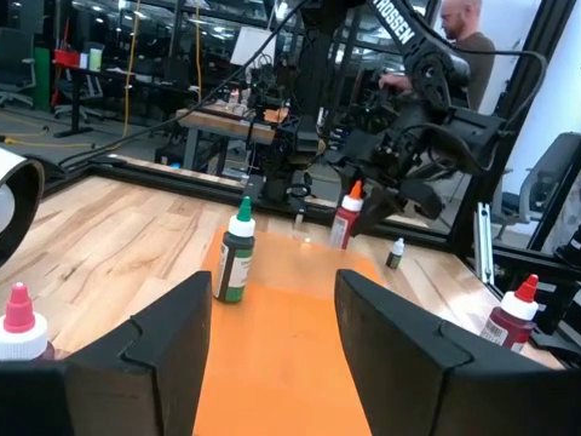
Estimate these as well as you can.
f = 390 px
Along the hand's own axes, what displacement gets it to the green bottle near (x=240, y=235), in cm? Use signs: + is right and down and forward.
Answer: [-1.2, +10.0, +29.0]
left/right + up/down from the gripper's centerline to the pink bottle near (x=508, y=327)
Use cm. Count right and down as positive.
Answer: [+24.2, +16.3]
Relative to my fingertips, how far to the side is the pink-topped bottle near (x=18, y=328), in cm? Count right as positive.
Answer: -12.7
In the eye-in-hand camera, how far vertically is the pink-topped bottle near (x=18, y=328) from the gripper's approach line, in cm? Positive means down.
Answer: +6.7
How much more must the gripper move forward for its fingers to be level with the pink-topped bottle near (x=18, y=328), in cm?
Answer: 7.6
